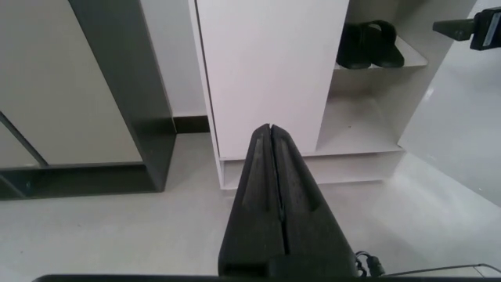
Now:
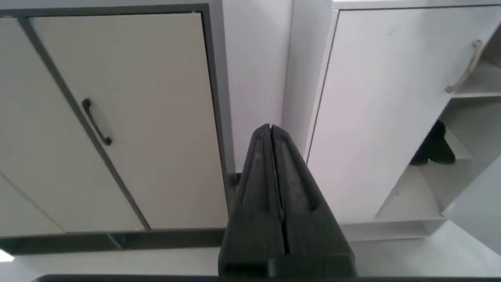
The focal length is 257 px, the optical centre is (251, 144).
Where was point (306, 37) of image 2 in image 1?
out of view
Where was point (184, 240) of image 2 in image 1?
[100, 186]
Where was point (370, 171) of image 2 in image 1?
[290, 65]
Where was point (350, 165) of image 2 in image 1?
[261, 54]
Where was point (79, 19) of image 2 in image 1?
out of view
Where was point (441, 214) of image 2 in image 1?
[397, 144]
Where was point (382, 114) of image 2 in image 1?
out of view
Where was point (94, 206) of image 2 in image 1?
out of view
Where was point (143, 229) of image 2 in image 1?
[38, 164]
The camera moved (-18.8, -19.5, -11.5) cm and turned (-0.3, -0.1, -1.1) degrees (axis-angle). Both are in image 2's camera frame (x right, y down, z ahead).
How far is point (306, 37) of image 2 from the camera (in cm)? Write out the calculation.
In image 1: out of view, so can't triangulate
Depth by eye ≈ 44.3 cm
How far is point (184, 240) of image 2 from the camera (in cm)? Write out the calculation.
In image 1: (100, 186)
Lens distortion: small
With the camera's turn undone = (100, 186) rotated by (0.3, 0.1, 1.1) degrees = (100, 182)
Shift in x = 100 − 184 = -84 px
Pixels from centre = 100 − 251 = -151 px
Depth = (focal length × move right − pixels from centre × move ahead) ÷ shift = (257 × (-18.8) − (-151) × (-11.5)) ÷ (-84) = (-4831.6 − 1736.5) ÷ (-84) = -6568.1 ÷ (-84) = 78.2 cm
